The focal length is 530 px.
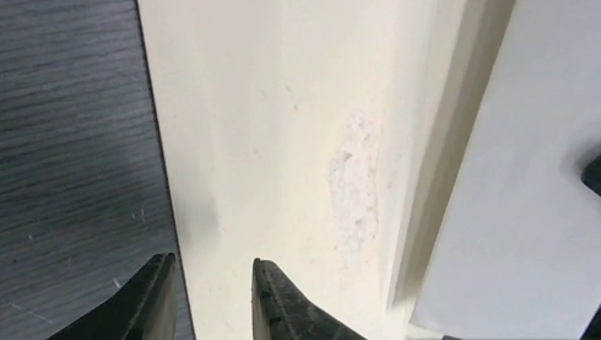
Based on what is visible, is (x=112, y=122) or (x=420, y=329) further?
(x=420, y=329)

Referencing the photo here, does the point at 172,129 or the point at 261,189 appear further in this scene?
the point at 261,189

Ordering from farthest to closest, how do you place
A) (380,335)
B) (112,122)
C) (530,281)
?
(380,335) → (530,281) → (112,122)

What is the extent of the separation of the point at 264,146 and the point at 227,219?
2.6 cm

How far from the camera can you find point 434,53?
8.13 inches

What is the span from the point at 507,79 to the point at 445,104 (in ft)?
0.09

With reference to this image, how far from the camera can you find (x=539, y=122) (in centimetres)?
20.1

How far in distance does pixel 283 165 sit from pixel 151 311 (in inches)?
3.44

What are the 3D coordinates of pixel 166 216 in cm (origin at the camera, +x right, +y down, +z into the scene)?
(-4.0, 1.4, 15.5)

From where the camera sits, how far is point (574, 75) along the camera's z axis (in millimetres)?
192

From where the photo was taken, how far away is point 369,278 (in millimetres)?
232

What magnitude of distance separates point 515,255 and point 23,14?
0.643 ft

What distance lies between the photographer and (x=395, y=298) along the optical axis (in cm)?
25.1

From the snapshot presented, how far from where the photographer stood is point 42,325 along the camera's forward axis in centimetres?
13.9

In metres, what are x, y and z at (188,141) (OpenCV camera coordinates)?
(-0.033, -0.008, 0.151)

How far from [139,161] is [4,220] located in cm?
3.8

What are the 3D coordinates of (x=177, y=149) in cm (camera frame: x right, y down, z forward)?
(-3.6, -0.6, 14.9)

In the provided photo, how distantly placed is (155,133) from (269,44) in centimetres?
4.3

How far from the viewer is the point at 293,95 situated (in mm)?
170

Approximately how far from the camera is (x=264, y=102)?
0.16m

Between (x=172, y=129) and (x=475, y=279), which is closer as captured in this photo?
(x=172, y=129)

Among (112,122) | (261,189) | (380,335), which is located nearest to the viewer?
(112,122)

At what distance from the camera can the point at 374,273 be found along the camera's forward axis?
0.764 feet
